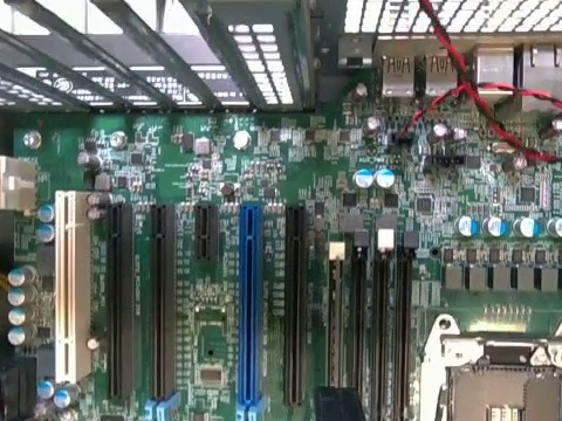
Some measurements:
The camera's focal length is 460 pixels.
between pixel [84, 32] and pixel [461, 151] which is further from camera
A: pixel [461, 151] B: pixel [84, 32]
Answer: A: pixel [461, 151]
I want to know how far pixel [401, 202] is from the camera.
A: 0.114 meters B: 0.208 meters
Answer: B: 0.208 meters
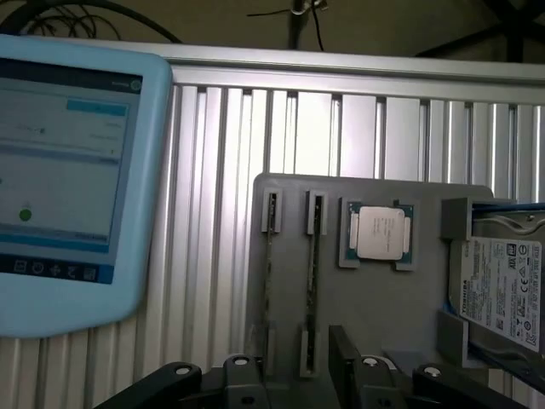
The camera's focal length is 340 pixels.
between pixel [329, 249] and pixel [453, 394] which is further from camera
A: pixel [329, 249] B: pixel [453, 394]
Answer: A: pixel [329, 249]
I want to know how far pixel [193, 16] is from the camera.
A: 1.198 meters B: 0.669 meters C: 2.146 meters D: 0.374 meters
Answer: A: 1.198 meters
